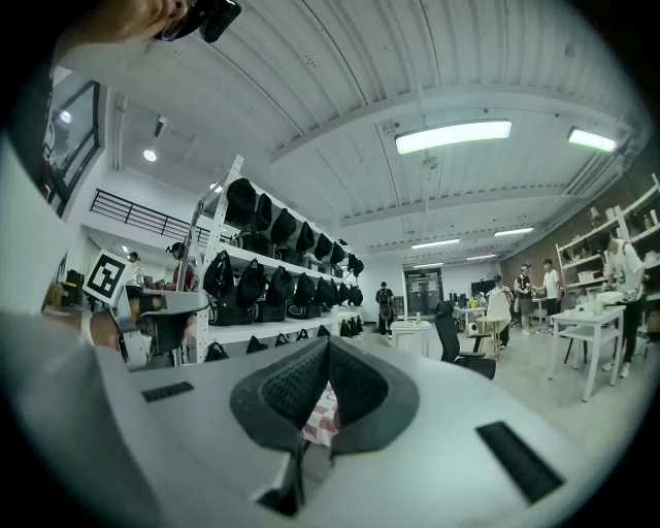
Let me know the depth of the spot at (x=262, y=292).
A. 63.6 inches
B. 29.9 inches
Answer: B. 29.9 inches
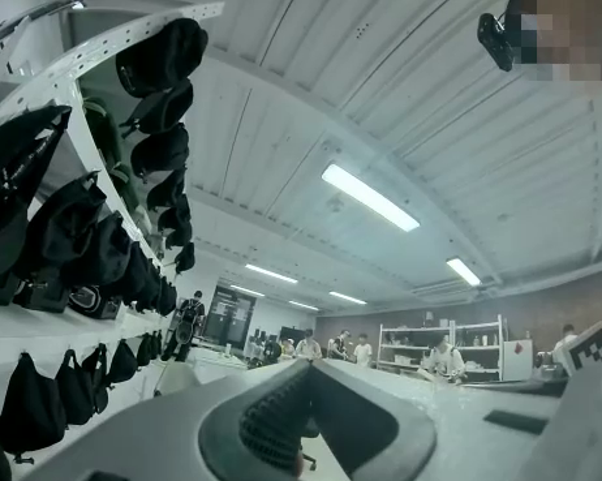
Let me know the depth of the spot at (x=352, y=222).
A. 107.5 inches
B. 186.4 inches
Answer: A. 107.5 inches
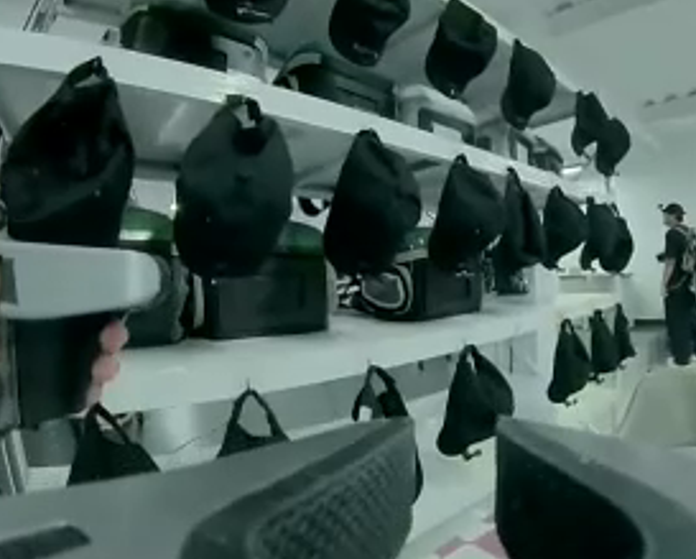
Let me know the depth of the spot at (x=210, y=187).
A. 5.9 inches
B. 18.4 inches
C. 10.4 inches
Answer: B. 18.4 inches
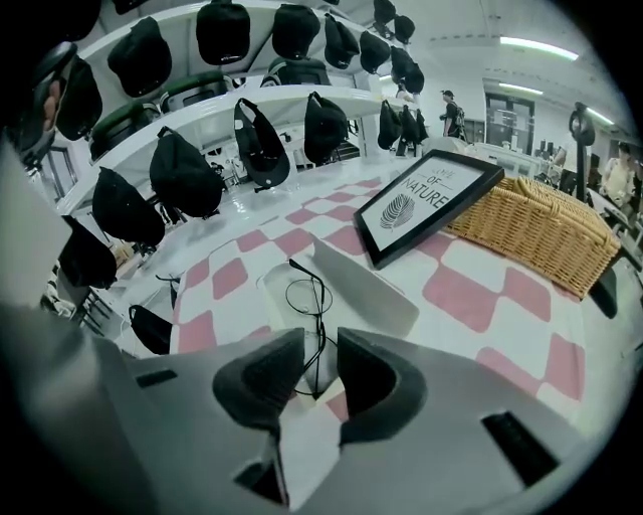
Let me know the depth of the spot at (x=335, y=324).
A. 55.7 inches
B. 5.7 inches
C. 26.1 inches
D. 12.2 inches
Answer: B. 5.7 inches
